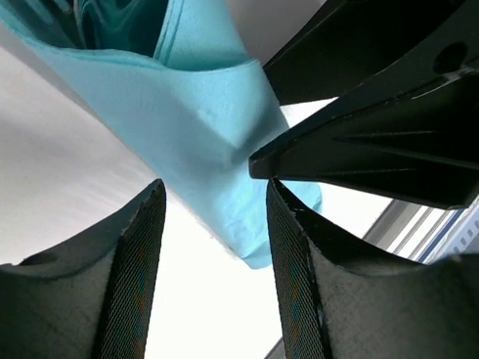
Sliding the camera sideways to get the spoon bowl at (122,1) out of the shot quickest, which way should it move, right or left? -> Right
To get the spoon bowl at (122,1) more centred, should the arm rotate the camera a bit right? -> No
